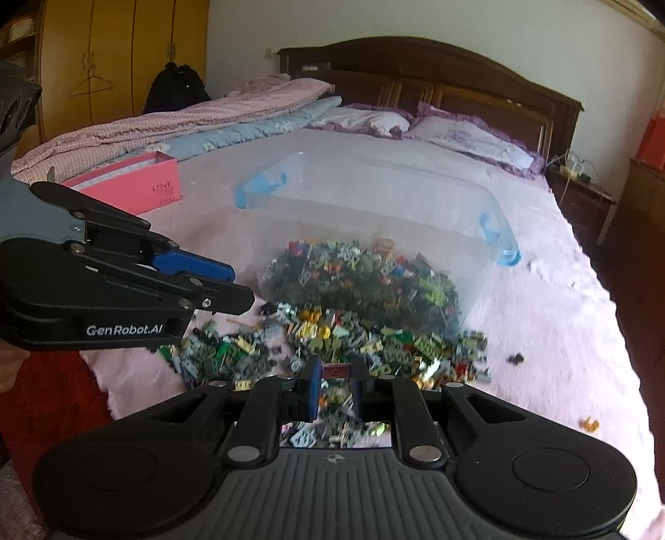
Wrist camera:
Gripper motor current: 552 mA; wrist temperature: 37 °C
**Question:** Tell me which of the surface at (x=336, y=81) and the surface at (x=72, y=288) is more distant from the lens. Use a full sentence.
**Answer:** Of the surface at (x=336, y=81) and the surface at (x=72, y=288), the one with the larger depth is the surface at (x=336, y=81).

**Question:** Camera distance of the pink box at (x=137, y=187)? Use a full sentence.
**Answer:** The depth of the pink box at (x=137, y=187) is 51.4 centimeters.

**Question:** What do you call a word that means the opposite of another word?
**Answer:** An antonym

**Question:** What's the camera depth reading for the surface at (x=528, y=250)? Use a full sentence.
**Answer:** From the viewpoint of this photo, the surface at (x=528, y=250) is 56.8 centimeters away.

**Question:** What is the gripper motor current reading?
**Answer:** The gripper motor current is 552 mA.

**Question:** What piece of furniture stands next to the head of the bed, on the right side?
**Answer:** A small wooden nightstand

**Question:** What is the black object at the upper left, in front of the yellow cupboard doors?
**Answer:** A black backpack or bag

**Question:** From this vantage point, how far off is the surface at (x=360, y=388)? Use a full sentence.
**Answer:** Looking through the camera, the surface at (x=360, y=388) is about 10.3 centimeters away.

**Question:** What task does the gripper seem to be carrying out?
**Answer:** Picking up small toy bricks

